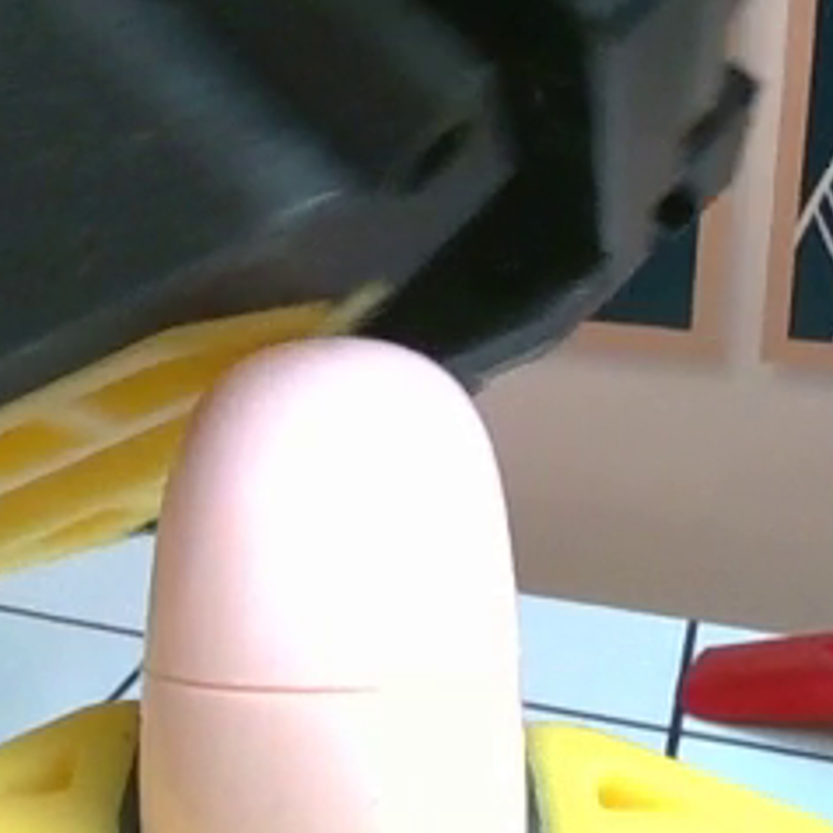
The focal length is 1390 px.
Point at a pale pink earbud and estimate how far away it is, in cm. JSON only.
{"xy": [330, 715], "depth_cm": 6.9}
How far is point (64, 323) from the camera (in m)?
0.076
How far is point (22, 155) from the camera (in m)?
0.078
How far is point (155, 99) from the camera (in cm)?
7.7
